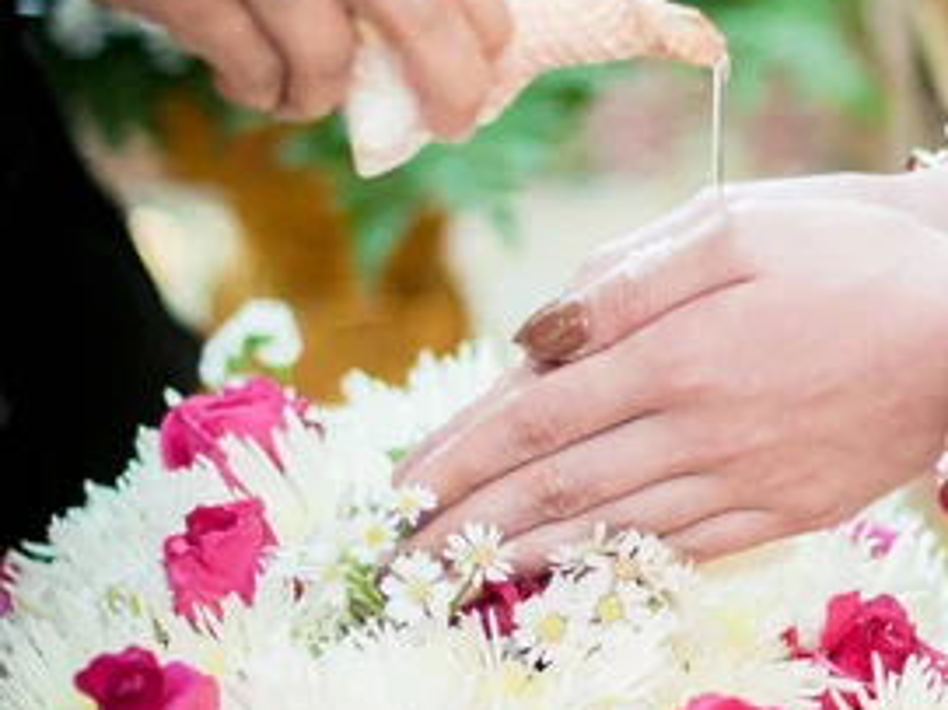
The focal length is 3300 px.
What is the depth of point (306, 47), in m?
0.635
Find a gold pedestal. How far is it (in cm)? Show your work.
Pixel: (316, 257)
Endpoints: (162, 120), (446, 351)
Span in pixels = sqrt((446 - 162)^2 + (351 - 120)^2) = 366 px
Physical span ≈ 12.5 cm
Depth = focal length * physical span / span in pixels = 3300 * 12.5 / 366 = 112.7 cm
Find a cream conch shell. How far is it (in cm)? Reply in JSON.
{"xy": [543, 29], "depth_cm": 67.0}
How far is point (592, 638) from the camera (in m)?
0.661
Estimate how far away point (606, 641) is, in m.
0.660
